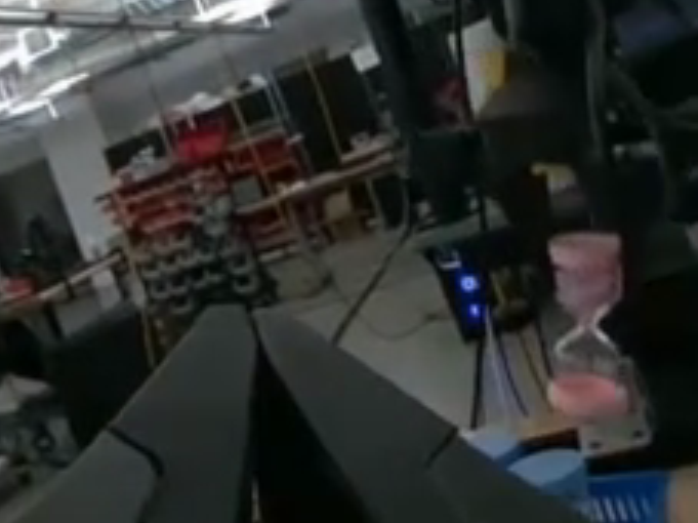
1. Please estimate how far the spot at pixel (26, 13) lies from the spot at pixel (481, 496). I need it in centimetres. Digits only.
521
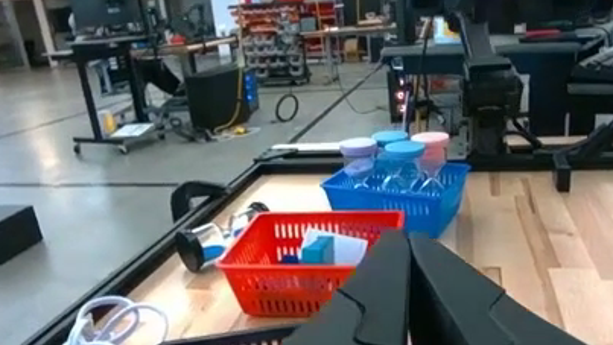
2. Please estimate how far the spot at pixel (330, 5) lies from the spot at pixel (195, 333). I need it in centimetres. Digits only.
443
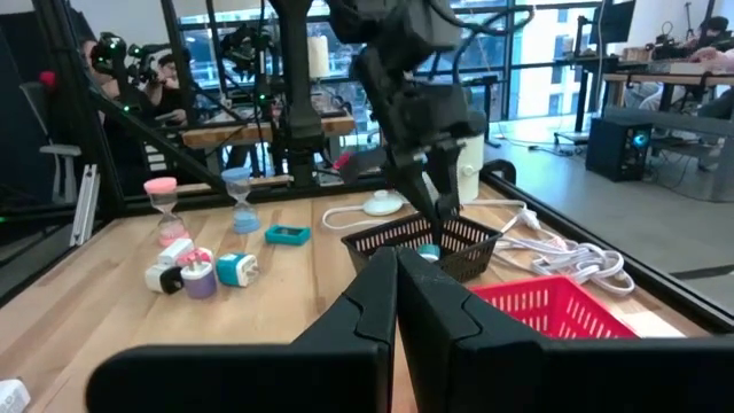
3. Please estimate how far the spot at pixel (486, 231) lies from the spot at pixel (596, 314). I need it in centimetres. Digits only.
16
